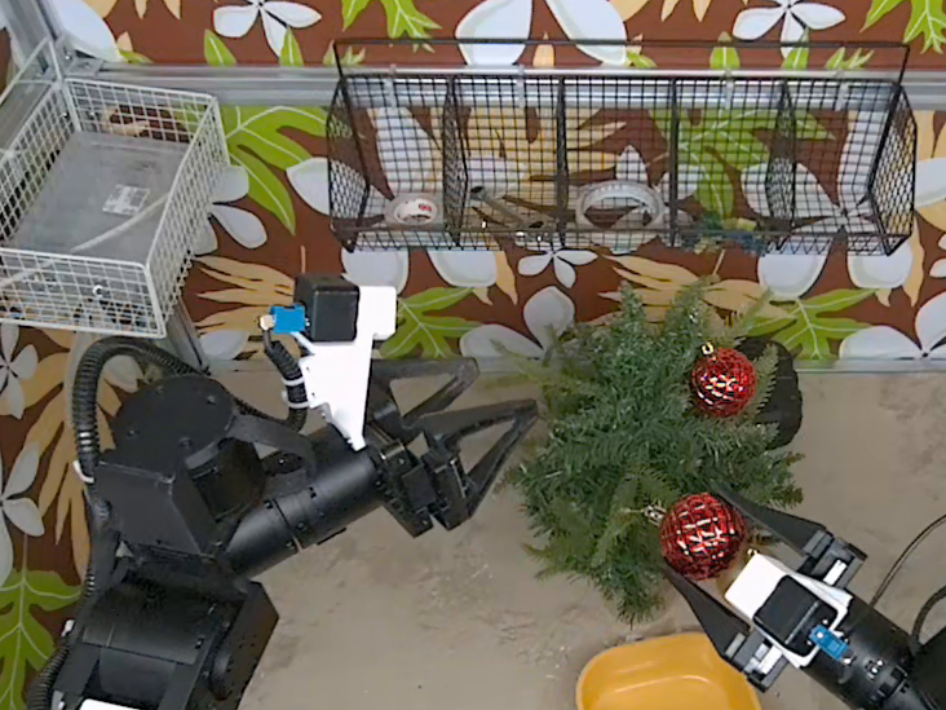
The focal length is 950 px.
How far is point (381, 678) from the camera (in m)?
0.955
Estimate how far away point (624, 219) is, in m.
1.103
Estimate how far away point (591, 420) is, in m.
0.724
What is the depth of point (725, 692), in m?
0.933
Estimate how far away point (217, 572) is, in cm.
47.3
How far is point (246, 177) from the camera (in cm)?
104.9
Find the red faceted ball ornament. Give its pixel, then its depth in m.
(723, 383), 0.725 m
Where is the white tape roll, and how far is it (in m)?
(611, 199), 1.005 m
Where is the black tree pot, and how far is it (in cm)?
(785, 406), 111.0 cm
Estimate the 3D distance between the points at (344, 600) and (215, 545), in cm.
56.9
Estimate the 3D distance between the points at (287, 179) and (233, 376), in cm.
31.2
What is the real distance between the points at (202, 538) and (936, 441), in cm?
92.8
